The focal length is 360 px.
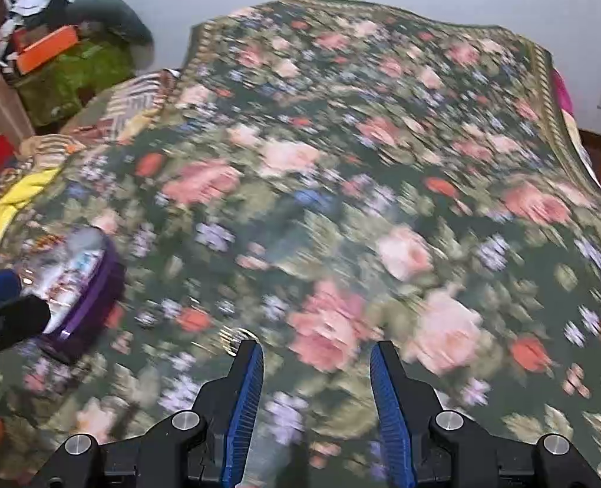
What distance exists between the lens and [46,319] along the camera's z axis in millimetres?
126

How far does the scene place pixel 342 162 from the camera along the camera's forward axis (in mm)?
297

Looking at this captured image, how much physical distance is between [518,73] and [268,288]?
66.0 cm

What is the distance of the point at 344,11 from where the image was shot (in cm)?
67.7

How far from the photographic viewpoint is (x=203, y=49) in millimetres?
620

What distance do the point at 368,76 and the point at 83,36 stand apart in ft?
4.557

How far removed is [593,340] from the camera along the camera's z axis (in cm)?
12.9

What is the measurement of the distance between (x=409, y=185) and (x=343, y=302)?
0.099 m

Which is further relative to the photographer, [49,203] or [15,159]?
[15,159]

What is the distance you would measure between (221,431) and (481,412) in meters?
0.111

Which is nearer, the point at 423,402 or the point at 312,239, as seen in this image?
the point at 423,402

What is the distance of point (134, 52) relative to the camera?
152.8cm

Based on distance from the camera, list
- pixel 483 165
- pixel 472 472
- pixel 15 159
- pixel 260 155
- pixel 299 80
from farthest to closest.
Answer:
pixel 15 159, pixel 299 80, pixel 483 165, pixel 260 155, pixel 472 472

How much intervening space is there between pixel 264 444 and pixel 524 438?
126mm

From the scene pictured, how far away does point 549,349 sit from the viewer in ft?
0.432

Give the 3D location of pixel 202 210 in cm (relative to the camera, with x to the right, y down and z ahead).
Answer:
(-7.2, -2.5, 26.2)

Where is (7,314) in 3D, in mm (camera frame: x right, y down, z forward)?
(-116, 26, 107)

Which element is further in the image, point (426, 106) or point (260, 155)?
point (426, 106)

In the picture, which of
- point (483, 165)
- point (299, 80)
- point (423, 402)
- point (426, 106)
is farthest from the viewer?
point (299, 80)

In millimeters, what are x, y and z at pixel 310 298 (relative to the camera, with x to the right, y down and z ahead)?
(6, 34, 226)

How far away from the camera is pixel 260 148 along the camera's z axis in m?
0.315

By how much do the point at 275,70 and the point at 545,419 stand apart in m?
0.646

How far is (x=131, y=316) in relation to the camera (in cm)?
23.2
